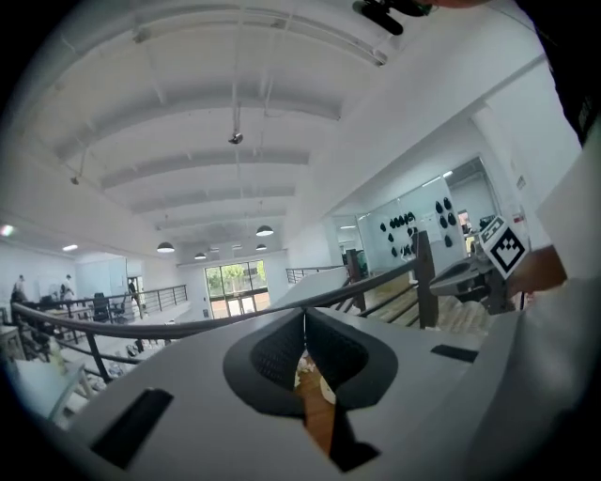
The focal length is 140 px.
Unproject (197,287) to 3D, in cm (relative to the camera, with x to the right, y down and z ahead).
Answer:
(-506.0, 236.4, 582.9)

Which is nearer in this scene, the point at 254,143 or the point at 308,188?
the point at 254,143

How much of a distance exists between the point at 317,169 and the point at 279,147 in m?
1.012

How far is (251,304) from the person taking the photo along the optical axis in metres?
6.279

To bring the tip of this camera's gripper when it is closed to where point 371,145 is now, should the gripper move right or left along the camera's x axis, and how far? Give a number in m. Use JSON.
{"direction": "right", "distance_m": 0.946}

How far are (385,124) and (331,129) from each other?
1301 mm

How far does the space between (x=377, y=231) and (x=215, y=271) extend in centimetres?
680.0

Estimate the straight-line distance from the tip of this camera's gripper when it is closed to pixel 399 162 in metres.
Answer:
2.019

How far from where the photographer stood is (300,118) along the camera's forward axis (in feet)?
6.855

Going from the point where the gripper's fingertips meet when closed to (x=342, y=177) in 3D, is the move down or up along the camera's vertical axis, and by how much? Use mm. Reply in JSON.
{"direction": "up", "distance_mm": 1158}

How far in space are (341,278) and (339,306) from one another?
498 mm

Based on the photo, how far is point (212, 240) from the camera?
5.912m

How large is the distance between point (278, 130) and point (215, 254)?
5757 millimetres

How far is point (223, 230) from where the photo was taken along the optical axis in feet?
18.980

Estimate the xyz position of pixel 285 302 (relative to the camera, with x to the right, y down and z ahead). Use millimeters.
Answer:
(-235, 895, 1926)

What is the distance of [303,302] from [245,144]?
123.37 inches

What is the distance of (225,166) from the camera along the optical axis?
9.550 feet

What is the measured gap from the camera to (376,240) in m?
3.979

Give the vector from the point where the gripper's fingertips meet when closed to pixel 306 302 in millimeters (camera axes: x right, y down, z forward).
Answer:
(22, 310, 662)

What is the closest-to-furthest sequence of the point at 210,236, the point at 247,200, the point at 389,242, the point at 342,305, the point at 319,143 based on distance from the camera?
the point at 342,305 → the point at 319,143 → the point at 389,242 → the point at 247,200 → the point at 210,236

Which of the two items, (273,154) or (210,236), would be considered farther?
(210,236)

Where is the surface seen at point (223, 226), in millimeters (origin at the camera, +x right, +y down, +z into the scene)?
(-3329, -543, 5570)

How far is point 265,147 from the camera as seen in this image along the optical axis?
271.1 cm

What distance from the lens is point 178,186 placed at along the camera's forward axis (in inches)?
116.26

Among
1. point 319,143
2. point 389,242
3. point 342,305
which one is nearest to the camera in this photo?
point 342,305

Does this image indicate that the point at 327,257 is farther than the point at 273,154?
Yes

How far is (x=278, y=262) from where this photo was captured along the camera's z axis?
6.616 metres
